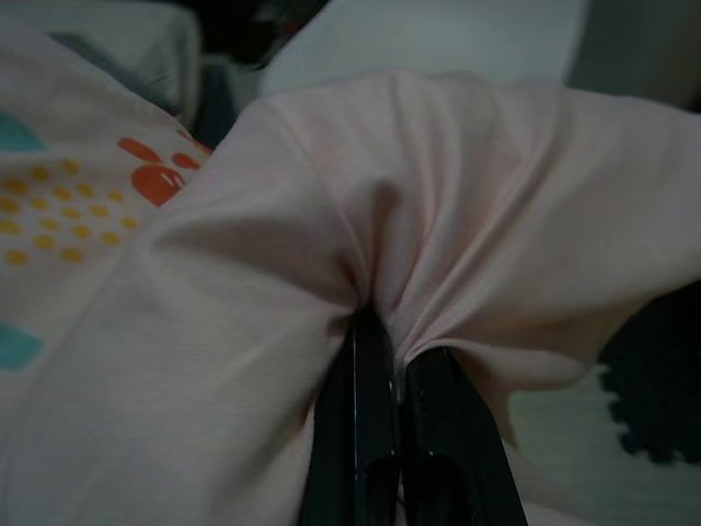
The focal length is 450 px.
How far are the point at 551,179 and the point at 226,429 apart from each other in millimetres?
97

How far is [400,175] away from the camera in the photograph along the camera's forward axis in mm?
101

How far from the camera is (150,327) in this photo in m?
0.079

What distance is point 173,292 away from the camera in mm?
81

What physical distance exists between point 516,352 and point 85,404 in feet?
0.282

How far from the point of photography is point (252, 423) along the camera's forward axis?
6.7cm

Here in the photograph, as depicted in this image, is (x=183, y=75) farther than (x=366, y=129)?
Yes

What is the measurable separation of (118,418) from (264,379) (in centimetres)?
2.4

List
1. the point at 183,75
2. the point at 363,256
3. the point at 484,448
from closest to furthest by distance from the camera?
the point at 484,448 → the point at 363,256 → the point at 183,75

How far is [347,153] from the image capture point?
10.3cm

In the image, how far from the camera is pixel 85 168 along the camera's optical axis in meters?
0.183

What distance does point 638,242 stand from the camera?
0.114m

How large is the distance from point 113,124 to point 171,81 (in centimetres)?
74.9

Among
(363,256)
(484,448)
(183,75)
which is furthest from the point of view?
(183,75)

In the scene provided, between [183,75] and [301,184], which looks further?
[183,75]

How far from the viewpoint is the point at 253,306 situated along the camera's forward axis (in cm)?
8.2

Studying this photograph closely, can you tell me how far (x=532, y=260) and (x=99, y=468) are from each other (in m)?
0.093

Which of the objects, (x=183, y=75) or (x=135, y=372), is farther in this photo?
(x=183, y=75)

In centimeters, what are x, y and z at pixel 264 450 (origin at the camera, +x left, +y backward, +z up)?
(1.3, -6.7, -2.9)

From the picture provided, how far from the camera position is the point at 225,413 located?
0.068 meters

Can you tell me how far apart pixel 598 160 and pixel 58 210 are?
0.178m

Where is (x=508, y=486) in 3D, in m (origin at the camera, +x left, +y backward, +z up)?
(-0.023, -0.063, -0.033)

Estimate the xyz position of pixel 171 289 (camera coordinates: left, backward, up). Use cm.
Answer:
(3.3, -8.1, -0.6)
